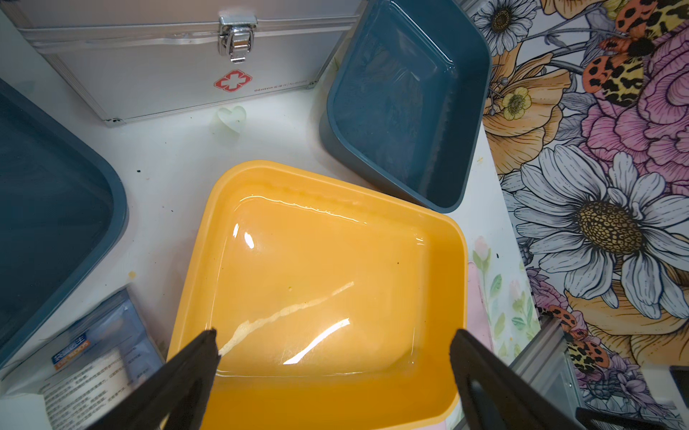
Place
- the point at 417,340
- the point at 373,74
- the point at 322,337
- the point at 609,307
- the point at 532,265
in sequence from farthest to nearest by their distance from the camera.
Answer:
the point at 532,265, the point at 609,307, the point at 373,74, the point at 417,340, the point at 322,337

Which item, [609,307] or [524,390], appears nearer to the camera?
[524,390]

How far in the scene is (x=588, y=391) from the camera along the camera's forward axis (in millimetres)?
576

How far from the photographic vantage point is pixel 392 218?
36.0 cm

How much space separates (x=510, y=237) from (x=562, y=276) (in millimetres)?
161

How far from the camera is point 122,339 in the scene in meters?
0.220

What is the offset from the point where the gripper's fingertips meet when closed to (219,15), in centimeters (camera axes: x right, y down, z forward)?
(-8.8, -18.5, 8.5)

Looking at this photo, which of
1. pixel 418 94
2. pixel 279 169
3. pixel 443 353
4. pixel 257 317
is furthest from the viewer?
pixel 418 94

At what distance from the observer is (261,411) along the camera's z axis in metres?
0.254

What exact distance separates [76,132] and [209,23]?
18.3 centimetres

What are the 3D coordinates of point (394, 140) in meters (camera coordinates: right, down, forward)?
(0.099, -0.111, 0.419)

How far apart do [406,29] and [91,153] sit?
0.509m

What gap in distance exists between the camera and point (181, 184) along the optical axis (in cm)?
27.3

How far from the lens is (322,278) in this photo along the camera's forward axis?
0.330 metres

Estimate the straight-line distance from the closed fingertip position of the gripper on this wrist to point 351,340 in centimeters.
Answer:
27.5

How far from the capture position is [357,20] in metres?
0.253

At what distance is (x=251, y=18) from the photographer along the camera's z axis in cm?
19.2

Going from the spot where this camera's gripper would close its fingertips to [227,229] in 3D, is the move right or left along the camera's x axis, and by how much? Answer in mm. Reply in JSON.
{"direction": "left", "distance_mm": 128}

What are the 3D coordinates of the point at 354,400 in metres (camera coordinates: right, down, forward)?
(0.022, 0.223, 0.299)

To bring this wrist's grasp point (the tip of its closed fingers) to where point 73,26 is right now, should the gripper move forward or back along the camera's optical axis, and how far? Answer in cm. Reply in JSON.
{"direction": "forward", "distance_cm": 5.0}

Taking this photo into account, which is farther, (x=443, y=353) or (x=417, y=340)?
(x=417, y=340)

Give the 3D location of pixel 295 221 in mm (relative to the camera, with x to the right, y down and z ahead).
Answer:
(-56, 17, 321)

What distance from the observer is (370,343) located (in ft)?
1.154

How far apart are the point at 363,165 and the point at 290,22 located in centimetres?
15.9

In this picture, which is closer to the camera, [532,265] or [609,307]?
[609,307]

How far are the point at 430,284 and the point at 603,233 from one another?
39.1 centimetres

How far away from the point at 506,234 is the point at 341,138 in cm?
46.2
